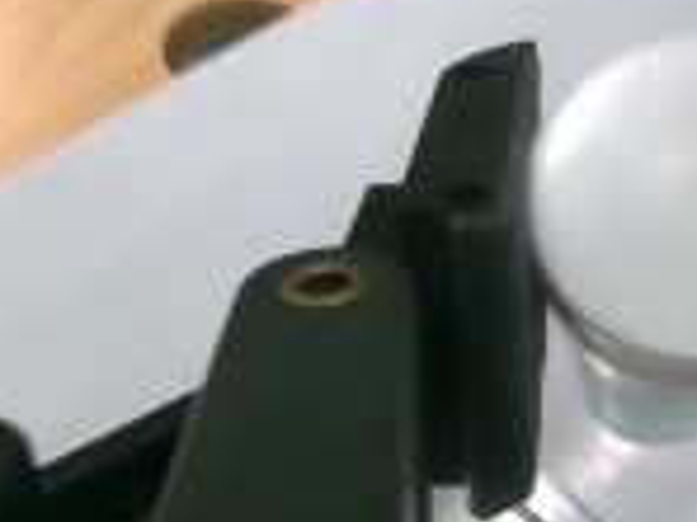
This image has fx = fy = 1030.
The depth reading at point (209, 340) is 26.2 cm.
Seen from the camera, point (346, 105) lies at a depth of 30.8 cm.
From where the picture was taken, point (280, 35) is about 32.5 cm away.
